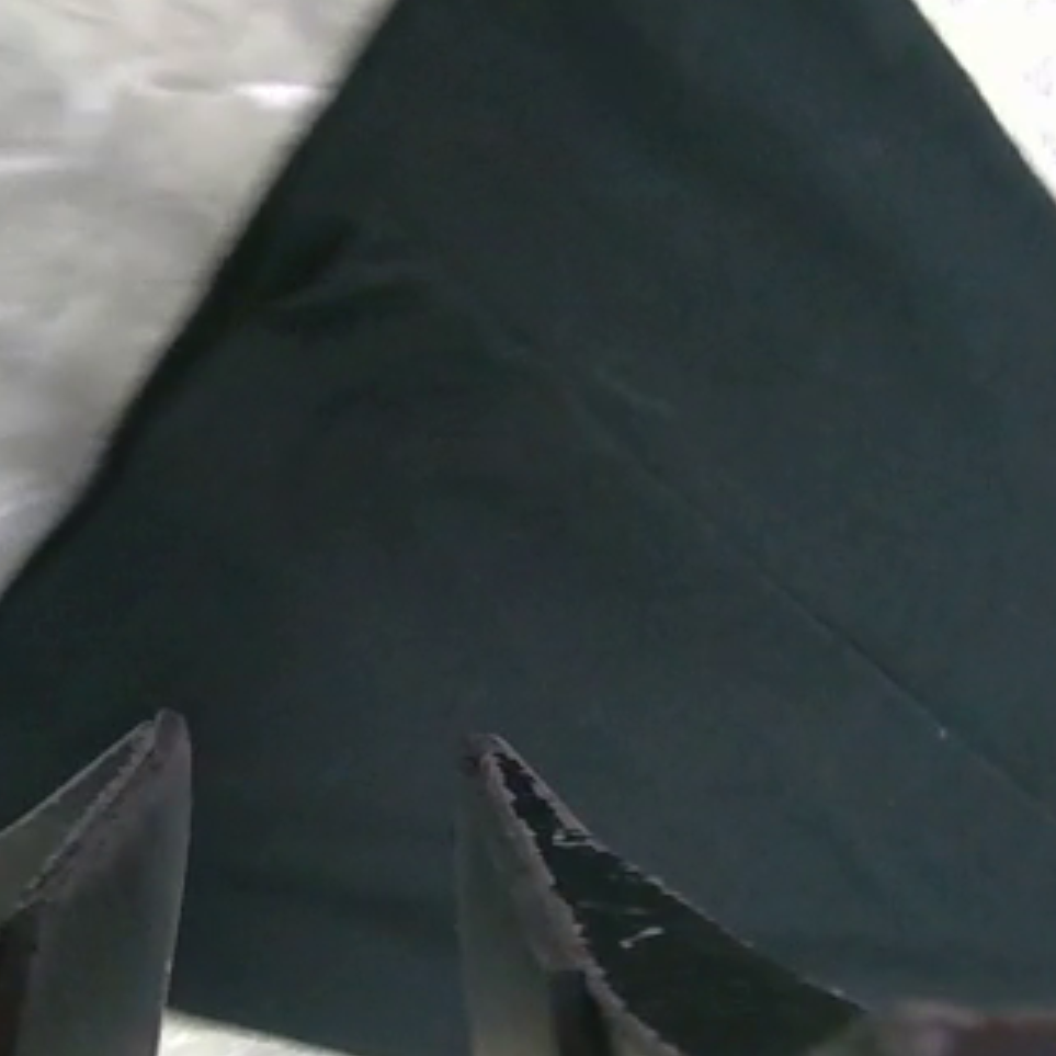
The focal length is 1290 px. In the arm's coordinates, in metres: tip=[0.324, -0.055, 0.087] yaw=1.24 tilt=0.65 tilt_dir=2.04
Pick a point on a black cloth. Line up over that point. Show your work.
Black cloth: pixel (656, 406)
Where the gripper would land: (129, 548)
Error right in the image: about 0.100 m
Error up in the image: about 0.012 m
Image right, in the arm's axes = (cos(yaw), sin(yaw)) = (cos(1.24), sin(1.24)) = (0.325, 0.946)
Image up, in the arm's axes = (-sin(yaw), cos(yaw)) = (-0.946, 0.325)
Move = error right * image right + error up * image up = 0.100 * (0.325, 0.946) + 0.012 * (-0.946, 0.325) = (0.021, 0.099) m
Target = tip + move = (0.324, -0.055) + (0.021, 0.099) = (0.345, 0.044) m
Distance to move = sqrt(0.021^2 + 0.099^2) = 0.101 m
Lined up already (within 0.02 m)? 0.101 >= 0.02, so no
